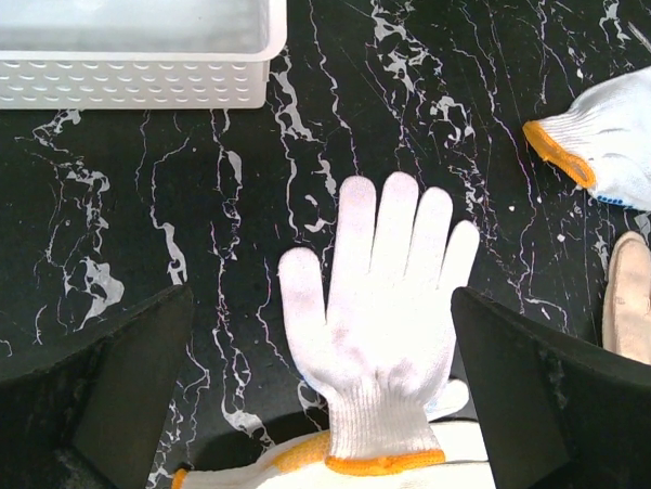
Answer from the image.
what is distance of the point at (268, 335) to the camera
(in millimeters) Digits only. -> 312
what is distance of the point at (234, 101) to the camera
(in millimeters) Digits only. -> 315
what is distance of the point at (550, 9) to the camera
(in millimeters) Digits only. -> 385
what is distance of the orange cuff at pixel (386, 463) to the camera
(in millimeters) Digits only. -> 255
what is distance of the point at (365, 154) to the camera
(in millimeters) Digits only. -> 342
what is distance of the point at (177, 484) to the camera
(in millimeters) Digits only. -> 282
